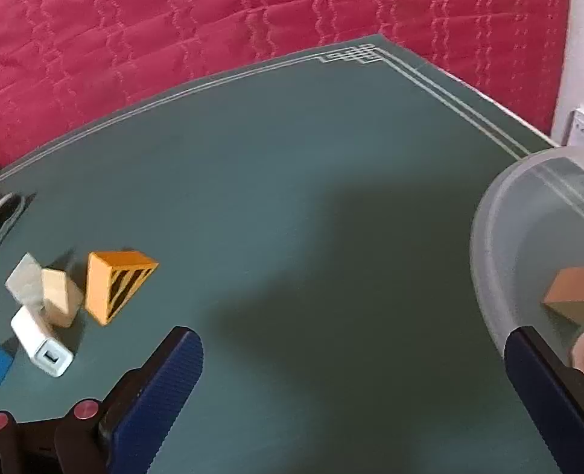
the spot at (374, 309) z distance from camera:
20 centimeters.
the spot at (176, 341) z distance from camera:
10 centimeters.
the spot at (108, 299) z distance from camera:
22 centimeters.
the spot at (166, 248) z distance from camera:
26 centimeters.
the spot at (353, 290) z distance from camera:
21 centimeters.
